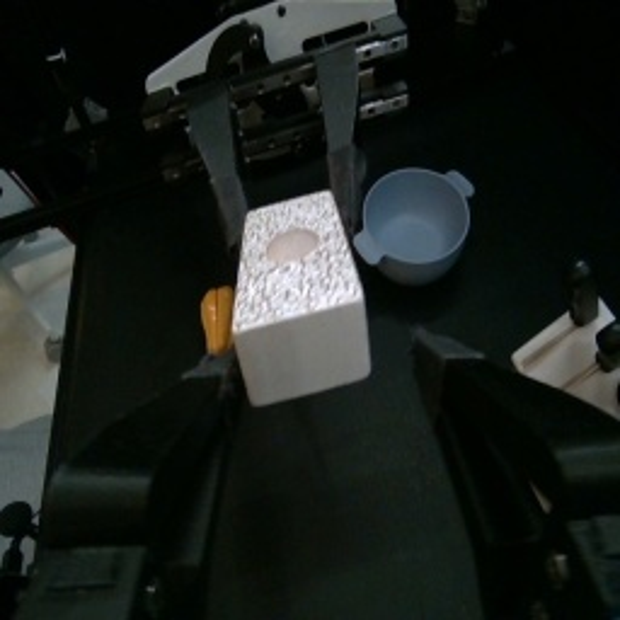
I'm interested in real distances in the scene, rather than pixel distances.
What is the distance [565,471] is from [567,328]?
0.231 m

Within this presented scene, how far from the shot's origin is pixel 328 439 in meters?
0.368

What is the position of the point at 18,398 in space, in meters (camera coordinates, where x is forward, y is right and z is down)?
(1.284, -1.003, 0.231)

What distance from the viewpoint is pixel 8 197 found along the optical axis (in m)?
0.628

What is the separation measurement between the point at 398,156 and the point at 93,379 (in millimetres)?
474

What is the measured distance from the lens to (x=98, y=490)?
0.072m

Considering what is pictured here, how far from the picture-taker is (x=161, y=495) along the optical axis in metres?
0.077

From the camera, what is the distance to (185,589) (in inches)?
3.88

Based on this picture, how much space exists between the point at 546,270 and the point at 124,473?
48.5 centimetres

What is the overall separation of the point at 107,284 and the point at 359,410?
0.362 meters

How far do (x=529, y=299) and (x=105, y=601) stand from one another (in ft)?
1.502

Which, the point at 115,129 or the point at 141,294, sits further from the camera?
the point at 115,129

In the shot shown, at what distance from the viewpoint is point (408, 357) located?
15.90 inches

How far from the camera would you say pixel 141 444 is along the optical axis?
3.25 inches

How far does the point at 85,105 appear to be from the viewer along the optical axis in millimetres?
666

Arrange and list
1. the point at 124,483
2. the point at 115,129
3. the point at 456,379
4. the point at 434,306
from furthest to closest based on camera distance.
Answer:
1. the point at 115,129
2. the point at 434,306
3. the point at 456,379
4. the point at 124,483

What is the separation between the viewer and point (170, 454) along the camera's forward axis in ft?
0.266

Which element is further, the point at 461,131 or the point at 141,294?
the point at 461,131

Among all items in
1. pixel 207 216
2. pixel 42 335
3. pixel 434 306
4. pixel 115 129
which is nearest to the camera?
pixel 434 306

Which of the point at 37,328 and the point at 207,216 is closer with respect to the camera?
the point at 207,216

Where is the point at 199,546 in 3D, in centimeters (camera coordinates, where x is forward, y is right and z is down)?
(10.3, -3.1, 4.9)

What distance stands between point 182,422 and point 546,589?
84 millimetres

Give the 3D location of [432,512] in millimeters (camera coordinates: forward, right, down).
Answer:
(323, 103, 131)
